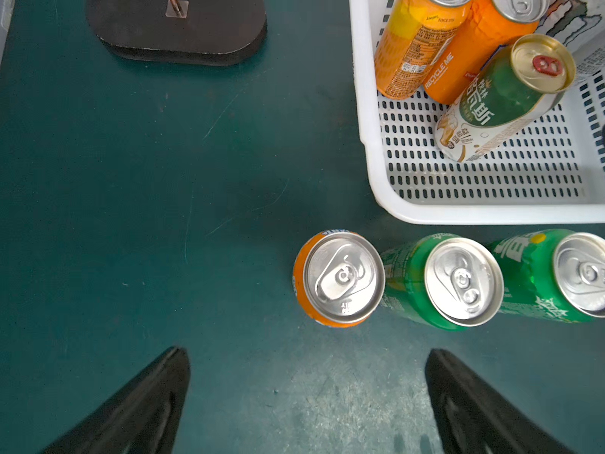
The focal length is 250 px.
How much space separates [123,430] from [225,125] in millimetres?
290

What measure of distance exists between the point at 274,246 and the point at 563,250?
23.9cm

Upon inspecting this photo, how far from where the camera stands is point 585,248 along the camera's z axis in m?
0.18

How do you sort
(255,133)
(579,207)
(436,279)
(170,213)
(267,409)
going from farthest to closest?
(255,133), (170,213), (267,409), (579,207), (436,279)

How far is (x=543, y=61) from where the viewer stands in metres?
0.20

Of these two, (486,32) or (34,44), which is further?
(34,44)

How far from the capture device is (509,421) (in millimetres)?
61

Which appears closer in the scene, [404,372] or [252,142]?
[404,372]

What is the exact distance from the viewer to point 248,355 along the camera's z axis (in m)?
0.26

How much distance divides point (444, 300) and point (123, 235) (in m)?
0.31

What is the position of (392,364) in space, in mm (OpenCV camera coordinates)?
(92, 131, 262)

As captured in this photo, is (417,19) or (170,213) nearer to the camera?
(417,19)

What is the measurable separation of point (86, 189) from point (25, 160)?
7.7cm

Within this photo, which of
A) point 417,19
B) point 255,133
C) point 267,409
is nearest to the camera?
point 417,19

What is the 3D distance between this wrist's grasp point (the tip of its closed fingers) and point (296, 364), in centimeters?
18.2

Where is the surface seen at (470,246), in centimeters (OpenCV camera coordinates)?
(11.8, 1.2, 17.6)

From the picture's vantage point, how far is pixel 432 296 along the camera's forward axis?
165mm

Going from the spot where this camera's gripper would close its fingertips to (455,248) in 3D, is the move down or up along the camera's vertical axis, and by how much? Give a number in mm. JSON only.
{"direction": "up", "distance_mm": 34}

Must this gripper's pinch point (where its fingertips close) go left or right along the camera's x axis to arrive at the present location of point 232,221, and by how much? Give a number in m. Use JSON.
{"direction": "left", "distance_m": 0.079}

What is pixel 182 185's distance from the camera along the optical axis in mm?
289

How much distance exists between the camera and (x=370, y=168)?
0.19 metres

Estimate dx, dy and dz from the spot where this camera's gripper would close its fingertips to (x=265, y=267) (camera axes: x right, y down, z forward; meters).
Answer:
(-0.042, -0.008, 0.179)

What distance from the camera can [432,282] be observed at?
0.17 m

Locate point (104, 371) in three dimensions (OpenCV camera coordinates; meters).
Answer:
(-0.191, 0.130, 0.252)

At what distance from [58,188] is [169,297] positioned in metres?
0.17

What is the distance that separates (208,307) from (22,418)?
0.610ft

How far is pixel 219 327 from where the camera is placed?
0.26 metres
